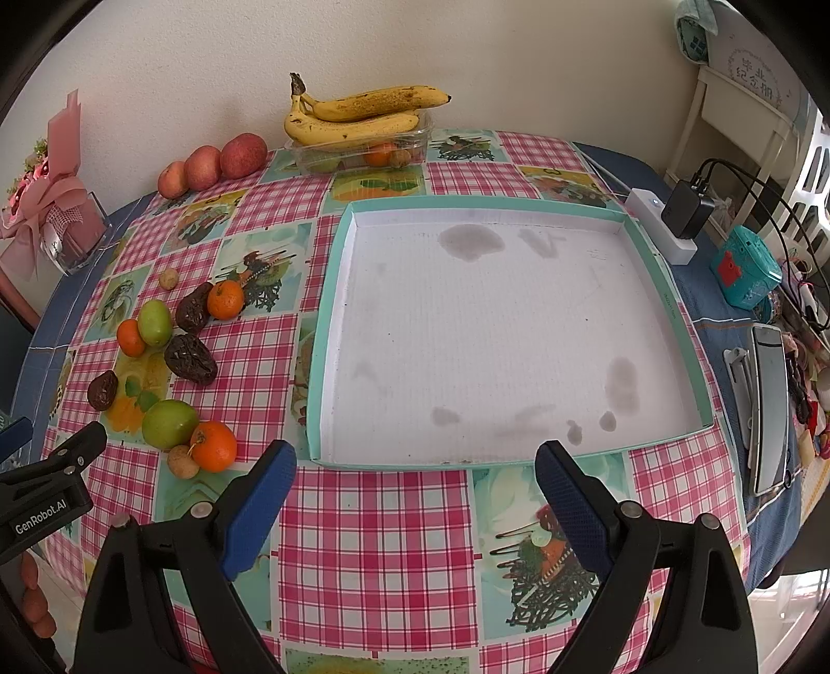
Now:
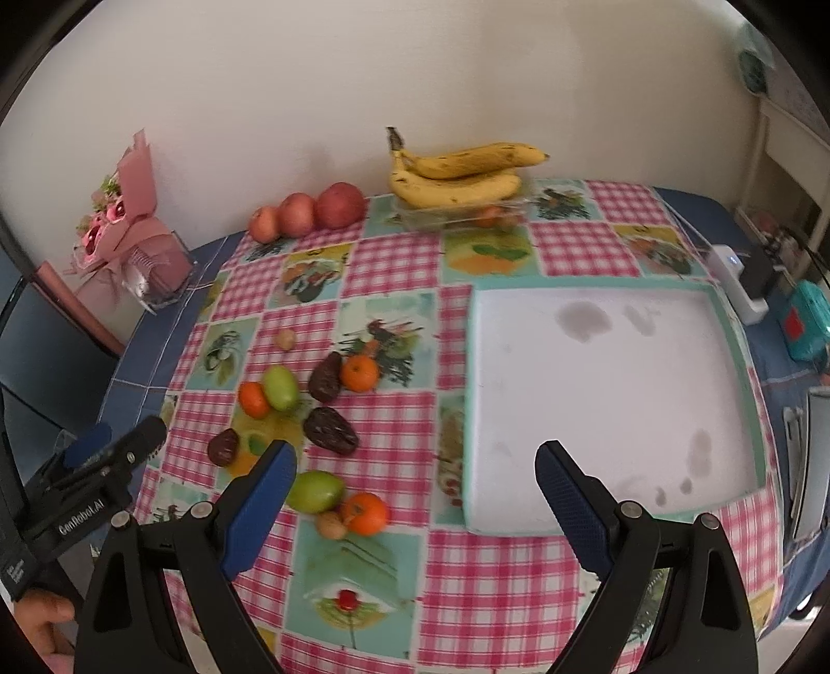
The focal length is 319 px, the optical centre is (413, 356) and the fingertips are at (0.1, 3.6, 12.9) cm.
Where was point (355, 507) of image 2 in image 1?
[198, 435]
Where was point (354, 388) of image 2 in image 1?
[218, 314]
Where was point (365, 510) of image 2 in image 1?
[207, 438]
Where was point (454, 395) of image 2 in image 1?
[315, 316]
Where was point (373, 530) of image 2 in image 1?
[220, 465]
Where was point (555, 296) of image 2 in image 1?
[441, 220]
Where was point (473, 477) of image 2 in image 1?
[326, 403]
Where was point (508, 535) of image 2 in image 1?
[371, 472]
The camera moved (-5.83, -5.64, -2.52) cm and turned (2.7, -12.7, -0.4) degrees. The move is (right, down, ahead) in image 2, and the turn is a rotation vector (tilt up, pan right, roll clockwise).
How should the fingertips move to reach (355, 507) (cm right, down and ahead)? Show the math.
Same point in image 1: (198, 435)
Lens distortion: too large to triangulate
Depth by eye ≈ 22.5 cm
Right of the camera ≈ -4.5 cm
Down from the camera ≈ 11.7 cm
From the fingertips = (right, down, depth) - fingertips = (-4.5, 11.7, 22.5) - (0.1, 3.6, 12.9) = (-4.6, 8.1, 9.6) cm
If I closed now, would that point be between the fingertips? no
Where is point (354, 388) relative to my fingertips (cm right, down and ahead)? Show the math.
Same point in image 1: (218, 314)
Lens distortion: too large to triangulate
Depth by eye ≈ 29.7 cm
Right of the camera = (x - centre x) · depth / focal length = (354 - 413) · 29.7 / 319 = -5.5 cm
Down from the camera = (y - centre y) · depth / focal length = (388 - 356) · 29.7 / 319 = 3.0 cm
From the fingertips = (right, down, depth) - fingertips = (-5.5, 3.0, 29.7) - (0.1, 3.6, 12.9) = (-5.6, -0.6, 16.8) cm
If I closed now, would that point be between the fingertips? no
